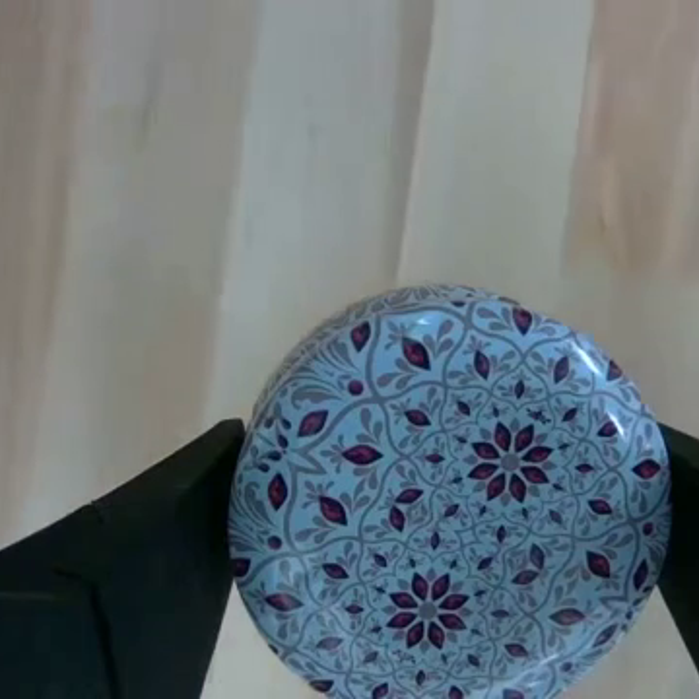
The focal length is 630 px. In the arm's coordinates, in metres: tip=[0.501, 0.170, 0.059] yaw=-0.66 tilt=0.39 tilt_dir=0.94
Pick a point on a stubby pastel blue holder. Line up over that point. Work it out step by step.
Stubby pastel blue holder: at (449, 499)
Going straight down, the gripper lands at: (451, 454)
Gap right in the picture ≈ -0.003 m
Gap up in the picture ≈ -0.003 m
Picture right, in the arm's axes = (cos(yaw), sin(yaw)) = (cos(-0.66), sin(-0.66)) = (0.790, -0.613)
Picture up, in the arm's axes = (-sin(yaw), cos(yaw)) = (0.613, 0.790)
Move = gap right · picture right + gap up · picture up = -0.003 · (0.790, -0.613) + (-0.003) · (0.613, 0.790) = (-0.004, -0.001) m
Target = tip + move = (0.501, 0.170) + (-0.004, -0.001) = (0.497, 0.169) m
Length of the move = √((-0.004)² + (-0.001)²) = 0.004 m
Lined up already (within 0.02 m)? 0.004 < 0.02, so yes
